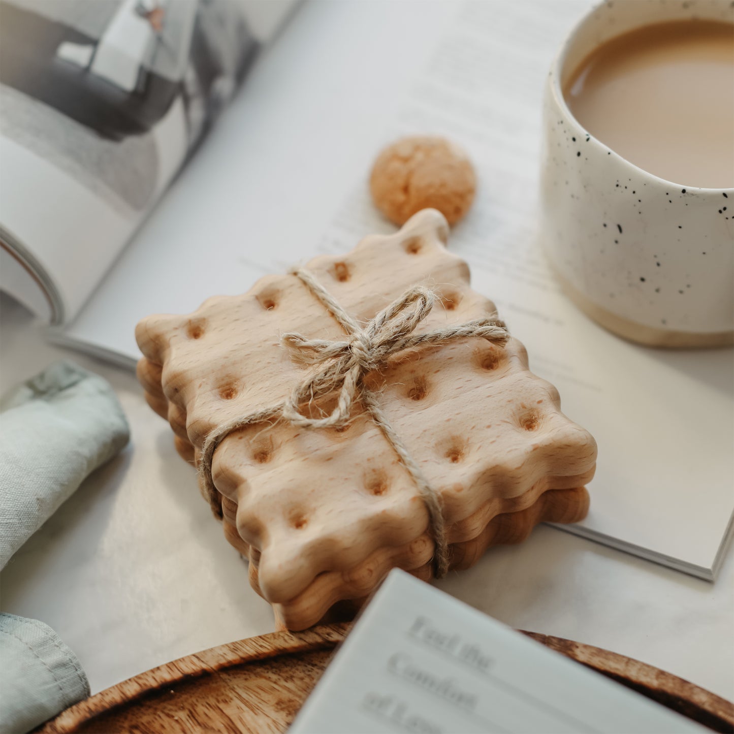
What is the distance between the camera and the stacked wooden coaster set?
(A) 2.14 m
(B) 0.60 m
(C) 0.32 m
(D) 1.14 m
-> C
